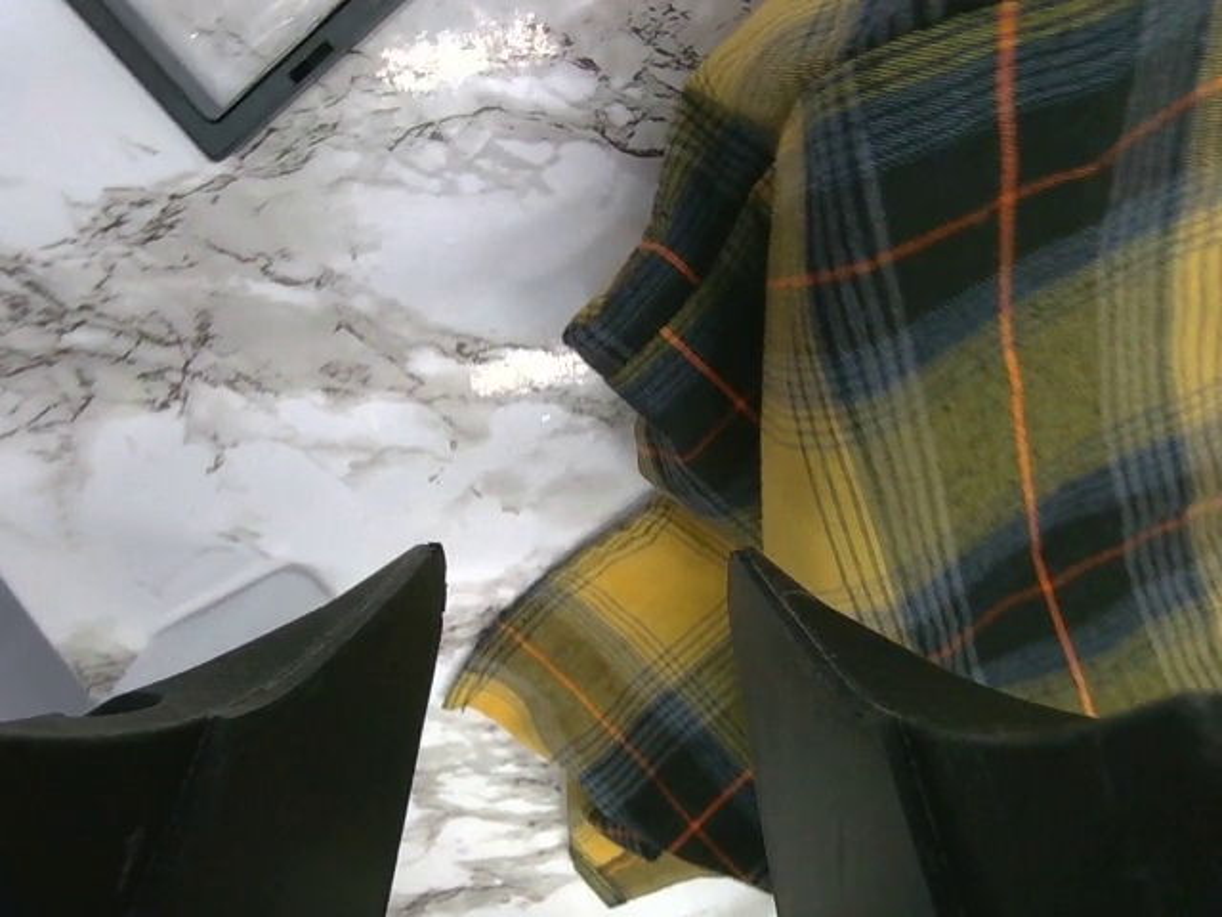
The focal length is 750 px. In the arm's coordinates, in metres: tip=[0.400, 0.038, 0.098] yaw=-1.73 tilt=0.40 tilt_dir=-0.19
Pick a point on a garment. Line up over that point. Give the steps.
Garment: pixel (905, 333)
Spot straight below the gripper: (590, 405)
Gap right in the image ≈ 0.067 m
Gap up in the image ≈ 0.039 m
Image right, in the arm's axes = (cos(yaw), sin(yaw)) = (cos(-1.73), sin(-1.73)) = (-0.159, -0.987)
Image up, in the arm's axes = (-sin(yaw), cos(yaw)) = (0.987, -0.159)
Move = gap right × image right + gap up × image up = 0.067 × (-0.159, -0.987) + 0.039 × (0.987, -0.159) = (0.028, -0.072) m
Goal = tip + move = (0.400, 0.038) + (0.028, -0.072) = (0.428, -0.034) m
Distance to move = √(0.028² + (-0.072)²) = 0.077 m
Lined up already (within 0.02 m)? 0.077 ≥ 0.02, so no
